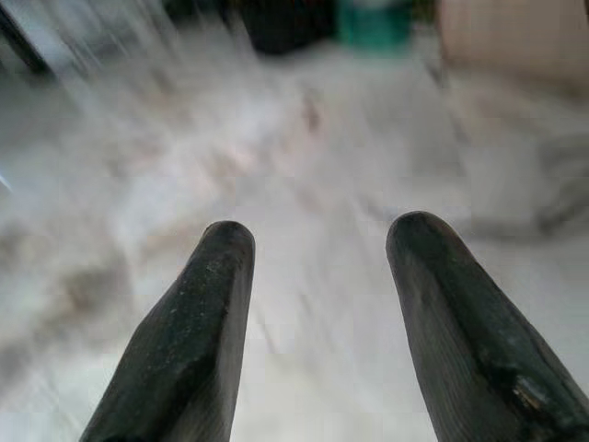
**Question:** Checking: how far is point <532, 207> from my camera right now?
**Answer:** 33.5 in

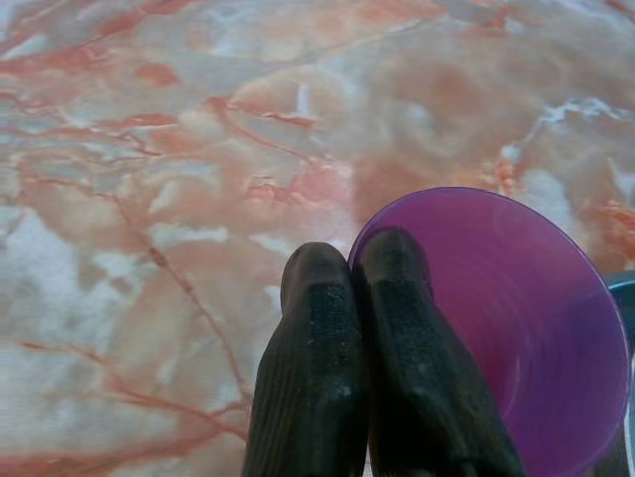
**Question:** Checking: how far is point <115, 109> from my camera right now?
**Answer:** 9.3 in

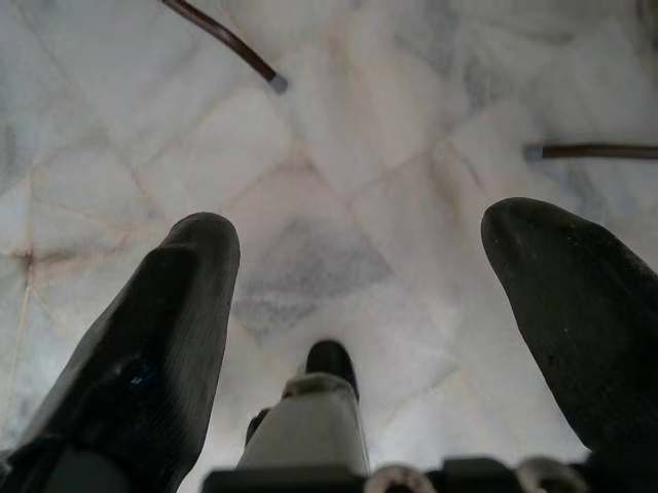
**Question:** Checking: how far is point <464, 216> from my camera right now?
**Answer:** 26.6 in

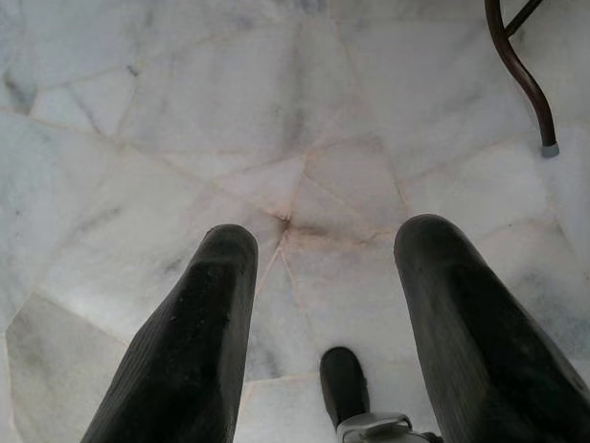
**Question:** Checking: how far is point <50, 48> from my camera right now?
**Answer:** 33.4 in

